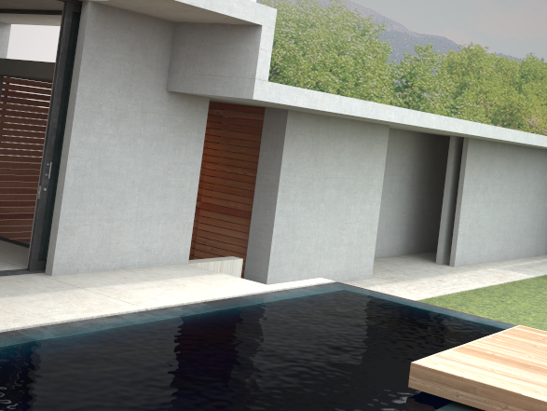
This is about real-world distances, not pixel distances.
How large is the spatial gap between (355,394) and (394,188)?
1277cm

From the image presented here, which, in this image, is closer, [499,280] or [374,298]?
[374,298]

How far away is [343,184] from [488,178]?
656 cm

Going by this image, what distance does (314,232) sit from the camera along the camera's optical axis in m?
14.2

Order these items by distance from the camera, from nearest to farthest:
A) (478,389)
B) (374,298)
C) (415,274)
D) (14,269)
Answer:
1. (478,389)
2. (14,269)
3. (374,298)
4. (415,274)

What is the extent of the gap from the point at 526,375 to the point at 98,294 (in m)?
4.69

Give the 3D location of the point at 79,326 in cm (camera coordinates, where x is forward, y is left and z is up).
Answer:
(801, 178, -110)

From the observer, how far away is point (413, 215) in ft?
66.3

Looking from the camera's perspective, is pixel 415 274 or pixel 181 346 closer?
pixel 181 346

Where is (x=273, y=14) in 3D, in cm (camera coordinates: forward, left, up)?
(1011, 1, 238)

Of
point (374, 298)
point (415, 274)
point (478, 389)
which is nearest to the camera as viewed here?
point (478, 389)

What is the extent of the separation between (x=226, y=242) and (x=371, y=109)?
3.96 m

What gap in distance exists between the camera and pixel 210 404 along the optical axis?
627cm

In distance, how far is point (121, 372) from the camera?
22.3ft

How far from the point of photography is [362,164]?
15160 millimetres

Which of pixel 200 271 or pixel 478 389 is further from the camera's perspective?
pixel 200 271

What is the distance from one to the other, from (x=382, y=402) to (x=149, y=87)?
5612 mm

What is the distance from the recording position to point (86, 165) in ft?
33.3

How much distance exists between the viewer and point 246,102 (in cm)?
1227

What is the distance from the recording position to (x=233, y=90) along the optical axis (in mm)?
10248

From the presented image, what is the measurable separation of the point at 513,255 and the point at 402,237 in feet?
12.9

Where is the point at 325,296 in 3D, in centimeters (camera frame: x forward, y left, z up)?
(1066, -67, -114)

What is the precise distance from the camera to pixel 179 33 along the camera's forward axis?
10.8 metres
